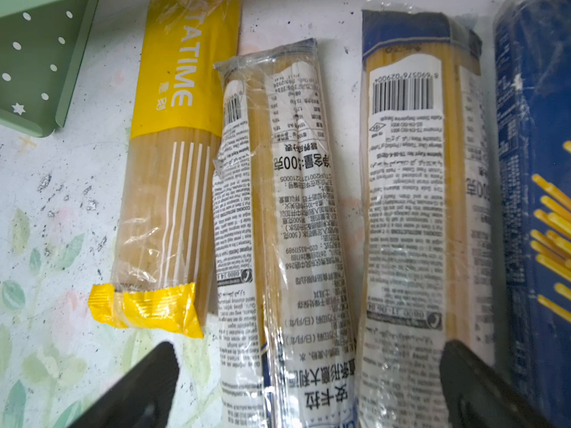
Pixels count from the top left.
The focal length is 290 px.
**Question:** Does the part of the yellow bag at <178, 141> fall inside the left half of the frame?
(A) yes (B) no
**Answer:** (A) yes

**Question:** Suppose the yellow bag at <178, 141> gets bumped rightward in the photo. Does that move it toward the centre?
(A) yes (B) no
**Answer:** (A) yes

